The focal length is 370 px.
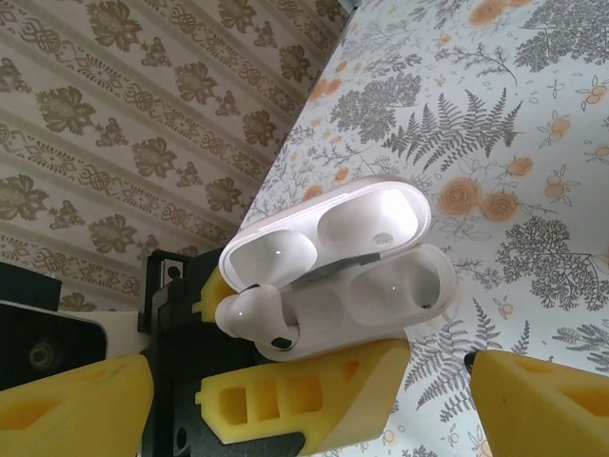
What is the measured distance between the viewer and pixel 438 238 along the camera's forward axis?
353 mm

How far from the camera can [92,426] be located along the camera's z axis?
70 millimetres

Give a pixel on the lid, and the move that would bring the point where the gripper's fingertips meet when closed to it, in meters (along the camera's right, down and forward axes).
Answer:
(324,228), offset (0.003, -0.035, 0.004)

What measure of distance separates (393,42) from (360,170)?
0.691 feet

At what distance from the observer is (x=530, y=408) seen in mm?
71

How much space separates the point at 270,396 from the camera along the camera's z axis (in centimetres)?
10.8

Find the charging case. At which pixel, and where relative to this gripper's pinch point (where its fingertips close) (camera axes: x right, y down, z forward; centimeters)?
(400, 295), offset (2.4, -1.7, 0.7)

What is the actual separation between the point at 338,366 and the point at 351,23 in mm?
668

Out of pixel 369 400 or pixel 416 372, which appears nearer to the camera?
pixel 369 400

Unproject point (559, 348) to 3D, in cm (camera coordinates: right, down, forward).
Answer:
(17.3, 8.3, 25.2)

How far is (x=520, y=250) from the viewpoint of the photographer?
0.30 metres

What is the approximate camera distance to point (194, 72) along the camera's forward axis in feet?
2.00

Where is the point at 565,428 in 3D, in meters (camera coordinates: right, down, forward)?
(0.043, 0.034, 0.062)

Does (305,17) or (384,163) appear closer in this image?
(384,163)

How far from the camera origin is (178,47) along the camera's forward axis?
0.58 metres

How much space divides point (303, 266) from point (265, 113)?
2.089ft

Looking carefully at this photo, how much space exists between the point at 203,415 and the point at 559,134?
0.34 meters

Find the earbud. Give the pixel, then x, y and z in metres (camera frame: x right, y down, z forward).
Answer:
(252,319), at (-0.014, 0.024, 0.098)

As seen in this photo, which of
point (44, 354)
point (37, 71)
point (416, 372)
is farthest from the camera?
point (37, 71)

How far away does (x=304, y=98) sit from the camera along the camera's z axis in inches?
28.87
